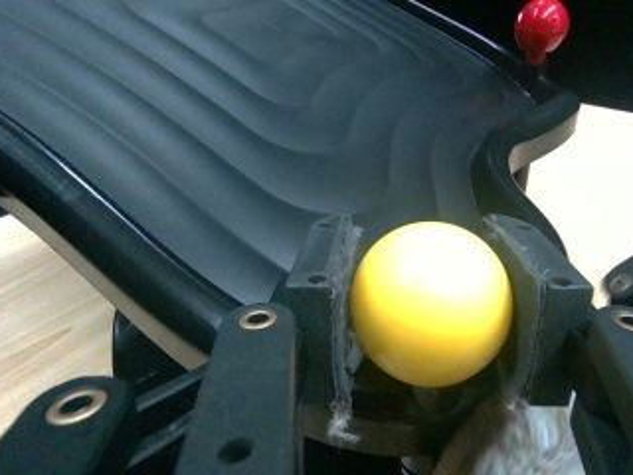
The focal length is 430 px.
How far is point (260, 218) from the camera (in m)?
0.16
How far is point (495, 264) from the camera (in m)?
0.09
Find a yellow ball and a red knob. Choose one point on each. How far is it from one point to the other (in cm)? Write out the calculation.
Yellow ball: at (430, 291), depth ≈ 8.1 cm
Red knob: at (541, 26), depth ≈ 32.4 cm
Offset across the image ≈ 20.4 cm
Depth offset = 32.4 - 8.1 = 24.3 cm
Distance = √(offset across the image² + depth offset²) = √(20.4² + 24.3²) = 31.7 cm
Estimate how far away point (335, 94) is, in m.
0.23
